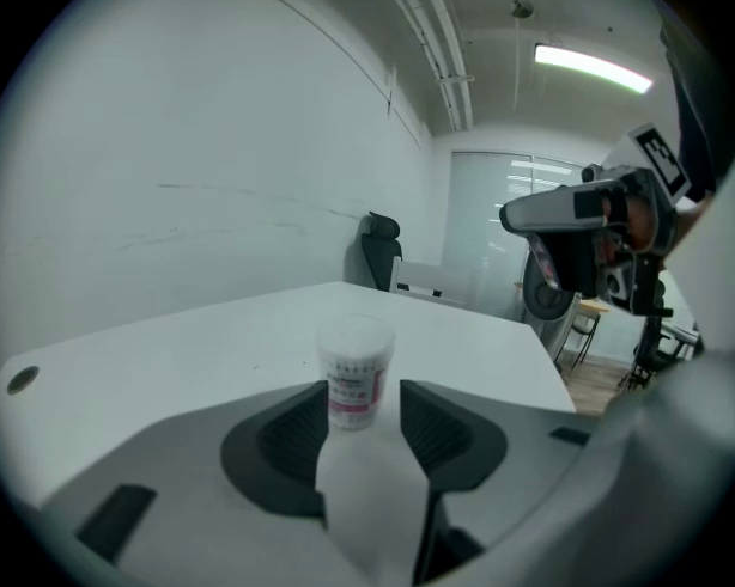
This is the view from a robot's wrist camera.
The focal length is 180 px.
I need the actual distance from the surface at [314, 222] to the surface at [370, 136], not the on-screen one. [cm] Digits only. 79.0
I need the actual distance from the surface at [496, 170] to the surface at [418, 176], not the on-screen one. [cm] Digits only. 113.0
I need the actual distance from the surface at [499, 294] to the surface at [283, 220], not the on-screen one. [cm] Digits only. 255.0
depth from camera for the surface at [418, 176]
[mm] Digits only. 1809
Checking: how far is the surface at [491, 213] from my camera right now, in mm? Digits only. 1952
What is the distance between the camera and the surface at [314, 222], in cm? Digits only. 81.9
